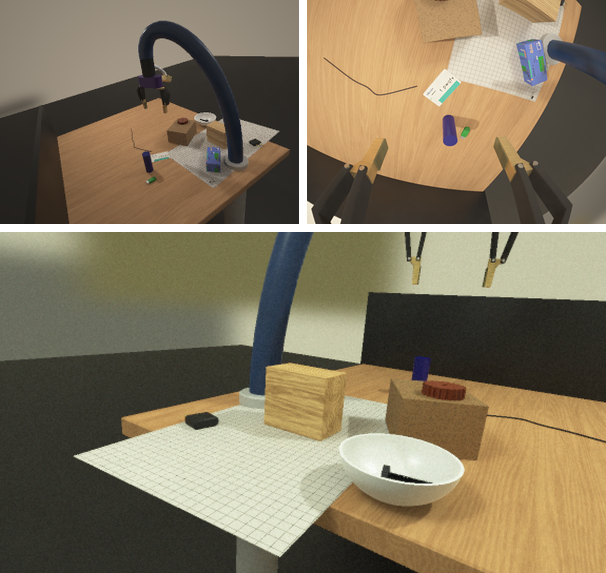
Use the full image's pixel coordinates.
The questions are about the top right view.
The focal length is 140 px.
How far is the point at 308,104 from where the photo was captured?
308mm

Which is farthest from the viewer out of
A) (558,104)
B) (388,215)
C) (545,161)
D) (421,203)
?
(545,161)

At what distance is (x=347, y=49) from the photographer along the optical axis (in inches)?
10.31

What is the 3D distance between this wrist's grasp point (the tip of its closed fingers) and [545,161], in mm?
2001

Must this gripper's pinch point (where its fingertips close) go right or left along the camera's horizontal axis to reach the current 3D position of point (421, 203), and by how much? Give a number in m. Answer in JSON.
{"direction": "left", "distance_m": 0.113}

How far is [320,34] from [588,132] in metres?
2.730

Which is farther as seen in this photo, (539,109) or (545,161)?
(545,161)

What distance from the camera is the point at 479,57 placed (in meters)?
0.317

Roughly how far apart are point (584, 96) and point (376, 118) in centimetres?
188.0

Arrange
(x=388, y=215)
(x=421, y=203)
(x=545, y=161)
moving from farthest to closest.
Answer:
(x=545, y=161) > (x=421, y=203) > (x=388, y=215)

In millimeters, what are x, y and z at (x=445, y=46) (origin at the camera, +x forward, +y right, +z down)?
(298, -23, -149)

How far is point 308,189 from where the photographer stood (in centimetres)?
26.1

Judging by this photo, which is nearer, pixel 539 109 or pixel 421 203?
pixel 539 109

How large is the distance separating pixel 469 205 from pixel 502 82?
20.10 inches

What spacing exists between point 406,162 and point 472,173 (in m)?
0.257

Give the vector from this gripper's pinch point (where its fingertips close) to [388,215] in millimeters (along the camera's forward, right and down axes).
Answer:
(234, -216, 337)

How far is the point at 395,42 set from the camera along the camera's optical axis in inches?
10.94

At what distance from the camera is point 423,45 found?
0.290 m

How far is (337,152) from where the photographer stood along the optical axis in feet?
1.392

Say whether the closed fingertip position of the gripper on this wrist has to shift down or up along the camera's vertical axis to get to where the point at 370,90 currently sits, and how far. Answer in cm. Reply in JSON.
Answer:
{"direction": "up", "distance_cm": 8.7}

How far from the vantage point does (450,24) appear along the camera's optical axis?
0.212 metres

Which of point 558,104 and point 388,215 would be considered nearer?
point 388,215

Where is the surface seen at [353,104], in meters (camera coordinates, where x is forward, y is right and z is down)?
(0.338, -0.297, -0.021)

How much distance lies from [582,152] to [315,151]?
123.17 inches

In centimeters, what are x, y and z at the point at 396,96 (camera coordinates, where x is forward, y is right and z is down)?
(34.3, -15.5, -4.1)

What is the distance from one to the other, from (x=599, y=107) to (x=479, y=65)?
2.168m

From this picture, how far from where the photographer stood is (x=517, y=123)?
0.424 meters
